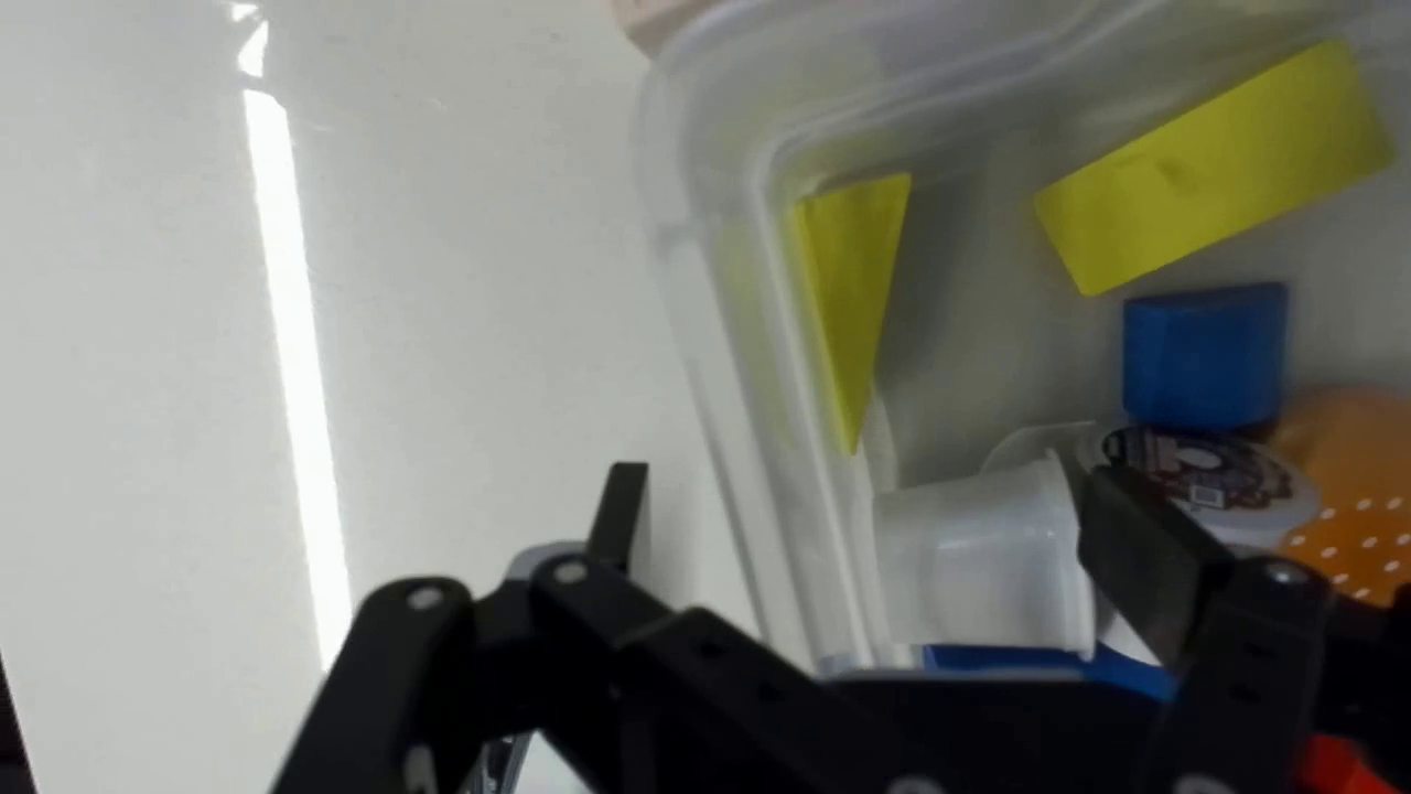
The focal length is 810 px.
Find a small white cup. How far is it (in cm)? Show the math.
Position in the image: (971, 567)
Edges: (968, 478), (996, 646)
Apparent size = √((996 − 968)² + (646 − 478)²) = 170 px
Physical size ≈ 4.2 cm
Depth = focal length × physical size / apparent size = 810 × 4.2 / 170 = 20.0 cm
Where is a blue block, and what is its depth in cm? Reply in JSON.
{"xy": [1203, 358], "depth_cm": 19.4}
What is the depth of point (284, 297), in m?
0.22
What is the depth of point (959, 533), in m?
0.20
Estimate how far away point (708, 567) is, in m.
0.24
